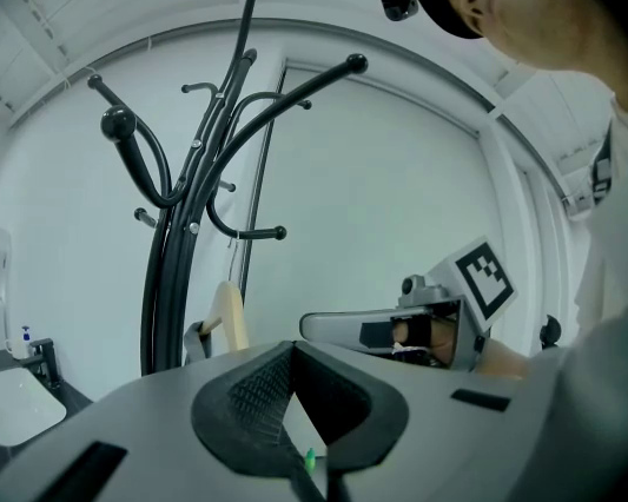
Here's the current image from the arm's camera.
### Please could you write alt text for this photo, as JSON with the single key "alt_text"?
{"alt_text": "Wide-angle view past a gripper towards a black stand with curved arms, with a pale wall behind it and a person partly visible at the right."}

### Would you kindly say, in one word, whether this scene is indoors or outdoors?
Indoors

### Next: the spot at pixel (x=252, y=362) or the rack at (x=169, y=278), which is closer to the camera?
the spot at pixel (x=252, y=362)

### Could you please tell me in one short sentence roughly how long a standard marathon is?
A standard marathon is about 42.2 kilometres long.

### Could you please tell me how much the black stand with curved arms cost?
Sorry, the photo can't show its price.

